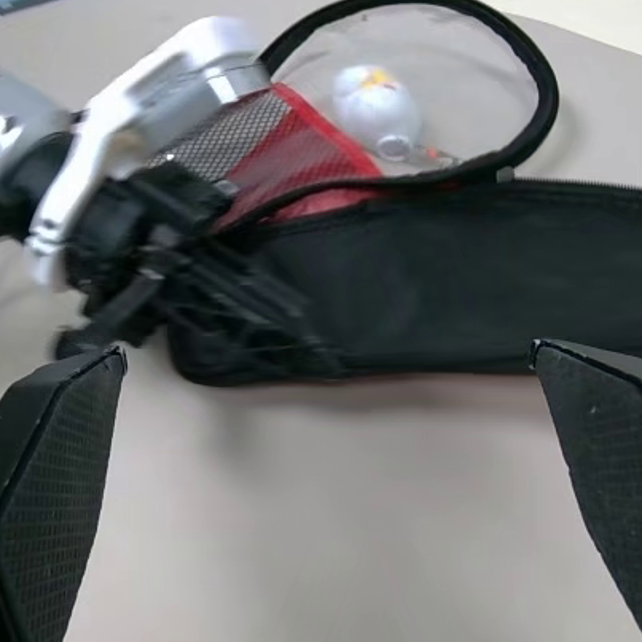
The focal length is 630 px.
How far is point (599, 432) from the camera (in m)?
0.085
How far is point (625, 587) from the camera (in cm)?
7.8
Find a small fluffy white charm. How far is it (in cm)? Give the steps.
Pixel: (376, 112)
Opposite edges: (336, 78), (417, 142)
Apparent span = √((417 - 336)² + (142 - 78)²) = 103 px
Physical span ≈ 6.8 cm
Depth = focal length × physical span / apparent span = 630 × 6.8 / 103 = 41.6 cm
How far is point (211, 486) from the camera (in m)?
0.237
